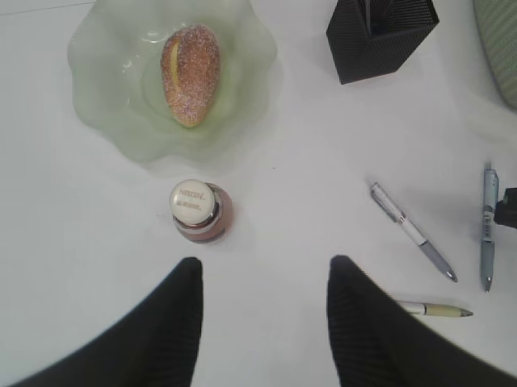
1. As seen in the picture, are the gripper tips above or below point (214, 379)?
above
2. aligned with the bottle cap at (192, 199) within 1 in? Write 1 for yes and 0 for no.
0
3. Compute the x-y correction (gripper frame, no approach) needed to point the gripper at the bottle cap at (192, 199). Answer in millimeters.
left 51, down 43
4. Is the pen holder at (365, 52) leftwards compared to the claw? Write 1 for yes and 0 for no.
0
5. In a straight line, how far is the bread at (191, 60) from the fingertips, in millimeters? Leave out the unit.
337
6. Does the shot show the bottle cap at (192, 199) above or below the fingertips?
above
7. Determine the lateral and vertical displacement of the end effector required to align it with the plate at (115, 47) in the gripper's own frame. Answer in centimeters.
left 16.8, up 5.0
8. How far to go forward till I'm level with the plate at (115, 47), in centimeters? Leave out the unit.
37.8
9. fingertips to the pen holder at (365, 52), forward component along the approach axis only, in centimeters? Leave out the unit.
32.3
